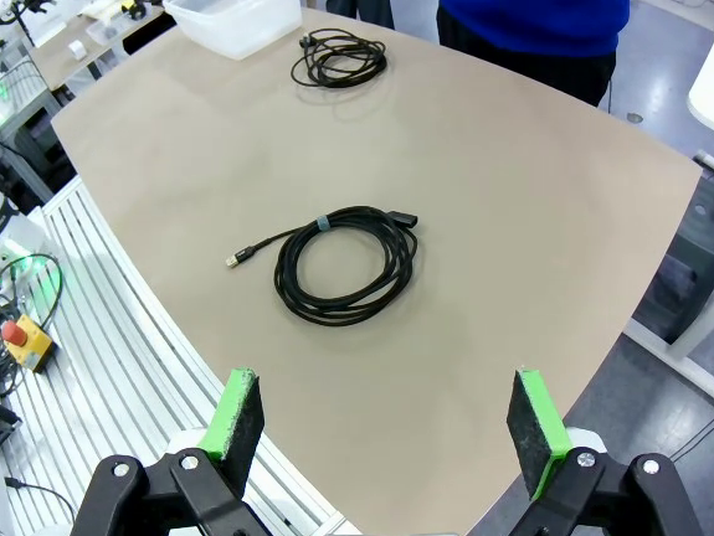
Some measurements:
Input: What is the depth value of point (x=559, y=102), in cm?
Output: ~57.0 centimeters
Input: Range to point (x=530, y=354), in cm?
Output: ~39.5 centimeters
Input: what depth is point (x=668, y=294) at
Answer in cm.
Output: ~108.8 centimeters
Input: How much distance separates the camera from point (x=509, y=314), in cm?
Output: ~42.1 centimeters
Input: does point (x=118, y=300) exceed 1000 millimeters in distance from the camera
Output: no
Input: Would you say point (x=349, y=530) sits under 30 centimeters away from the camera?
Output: no
